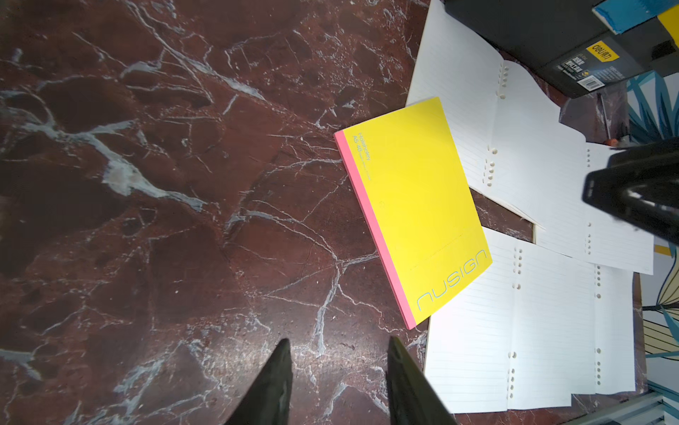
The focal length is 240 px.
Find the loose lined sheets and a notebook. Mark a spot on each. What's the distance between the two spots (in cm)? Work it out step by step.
Loose lined sheets: at (478, 350), depth ≈ 29.7 cm
Notebook: at (415, 213), depth ≈ 27.4 cm
Gap in the image plane ≈ 18.3 cm
Depth gap = 29.7 − 27.4 = 2.3 cm
Total distance = √(gap in the image plane² + depth gap²) = √(18.3² + 2.3²) = 18.4 cm
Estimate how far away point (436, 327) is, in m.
0.276
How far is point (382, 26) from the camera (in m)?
0.279
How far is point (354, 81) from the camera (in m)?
0.258
